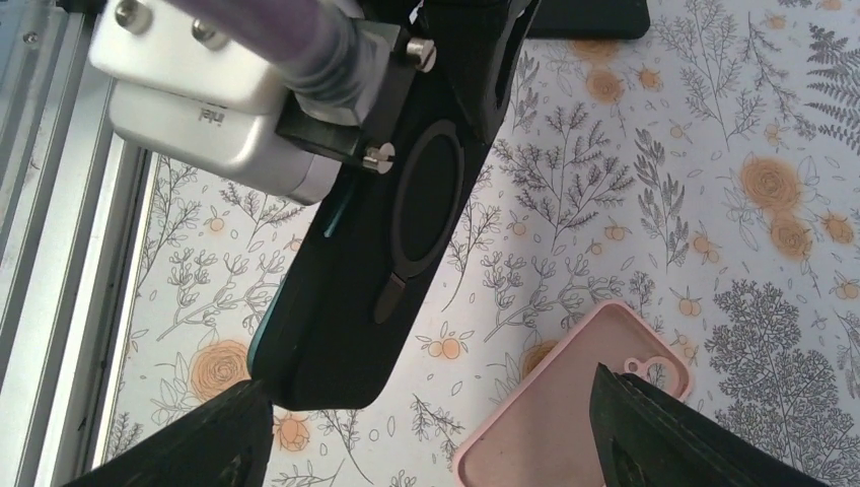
Prompt: Is the gripper's left side, from the camera's view, the side facing the dark phone seen at x=592, y=20?
Response: No.

Prompt: To hold on to the dark phone seen at x=592, y=20 with a single half-width crop, which side should I cut away, left or right?
Response: Left.

